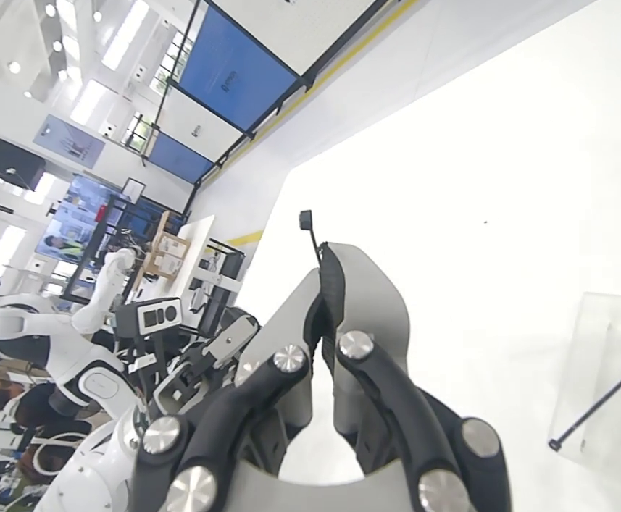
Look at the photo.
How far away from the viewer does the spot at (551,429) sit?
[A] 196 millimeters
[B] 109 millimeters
A

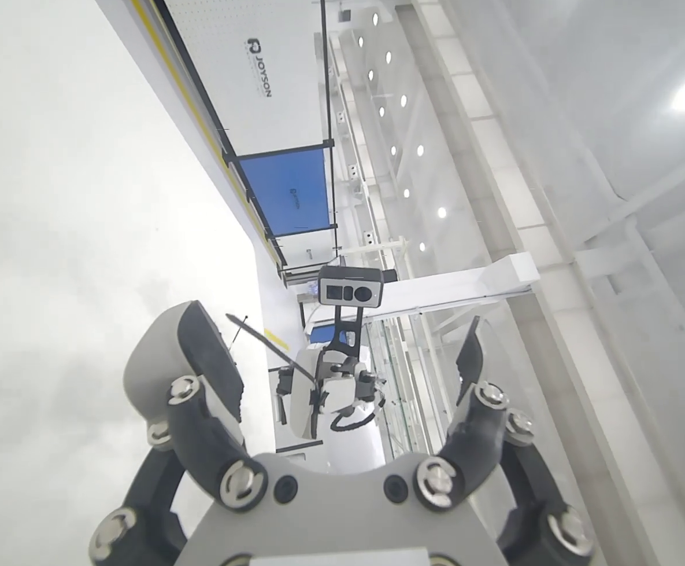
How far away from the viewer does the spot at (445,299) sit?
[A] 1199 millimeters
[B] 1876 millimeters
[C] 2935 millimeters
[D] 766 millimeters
C

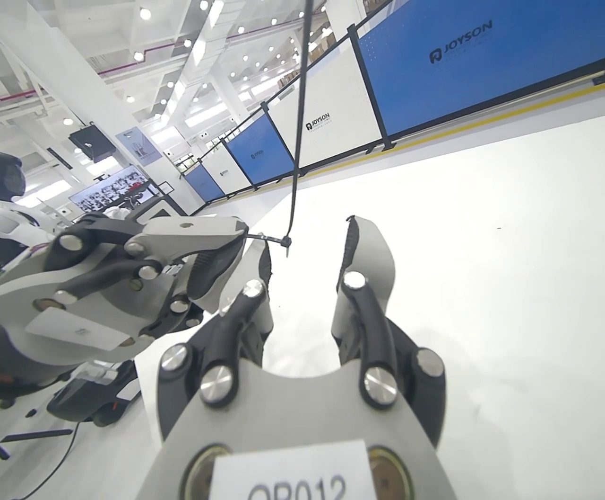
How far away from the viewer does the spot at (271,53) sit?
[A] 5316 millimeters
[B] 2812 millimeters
A

